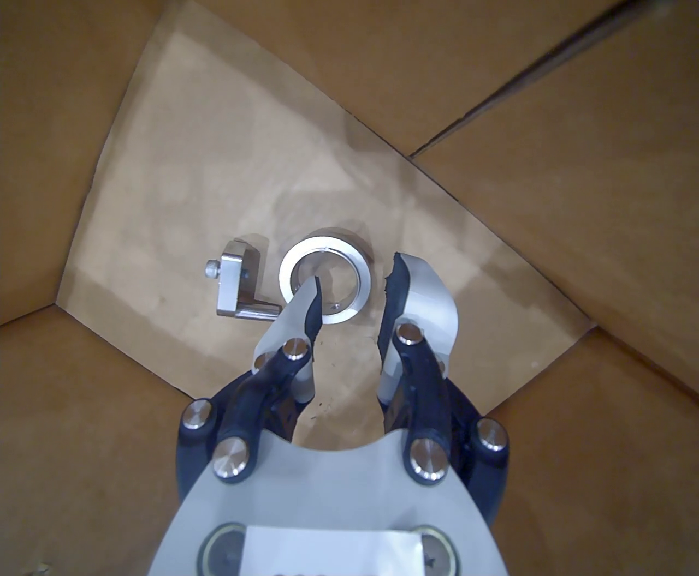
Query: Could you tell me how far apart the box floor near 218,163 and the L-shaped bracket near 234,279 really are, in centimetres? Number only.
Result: 6.2
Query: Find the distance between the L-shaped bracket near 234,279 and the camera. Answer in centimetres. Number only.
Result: 13.1
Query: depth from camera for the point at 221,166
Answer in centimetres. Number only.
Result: 13.5
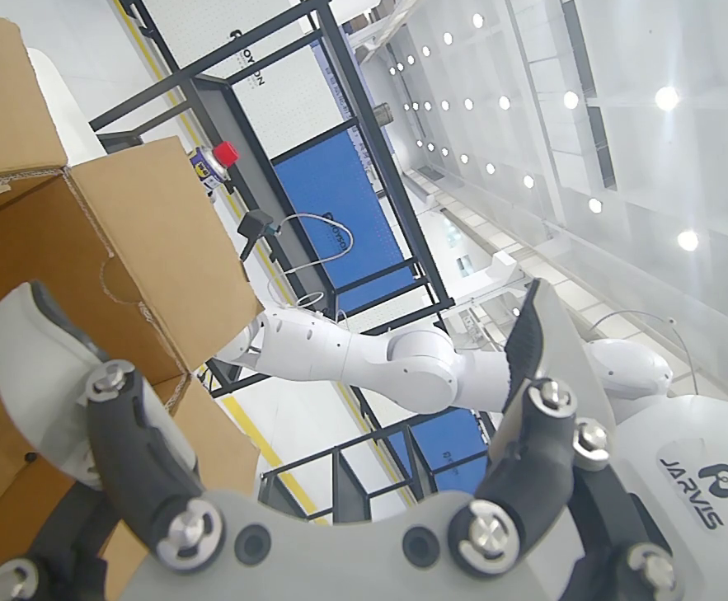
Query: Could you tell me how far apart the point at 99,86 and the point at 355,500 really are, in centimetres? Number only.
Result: 232.5
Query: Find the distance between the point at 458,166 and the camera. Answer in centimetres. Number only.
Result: 690.4
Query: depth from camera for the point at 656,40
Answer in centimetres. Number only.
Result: 374.6
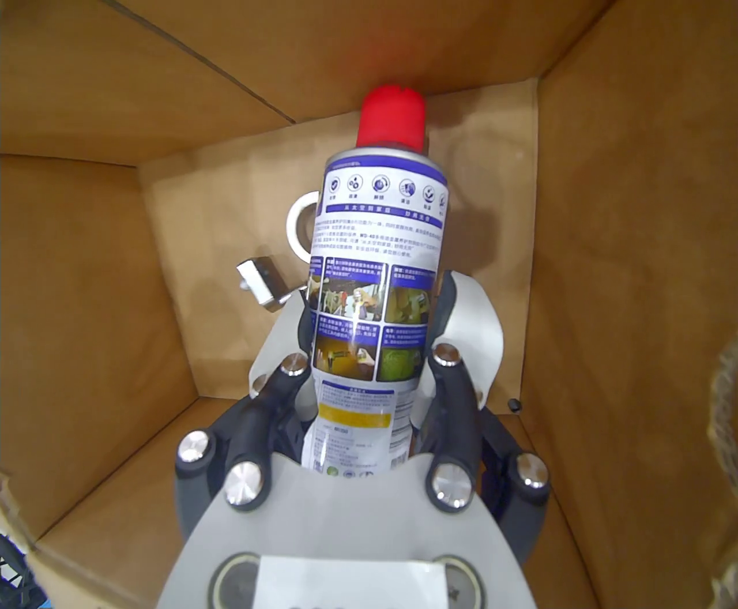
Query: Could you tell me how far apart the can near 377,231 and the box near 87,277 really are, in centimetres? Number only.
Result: 20.4
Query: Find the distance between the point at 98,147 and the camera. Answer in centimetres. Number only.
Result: 15.4
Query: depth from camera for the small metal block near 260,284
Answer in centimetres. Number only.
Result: 19.0
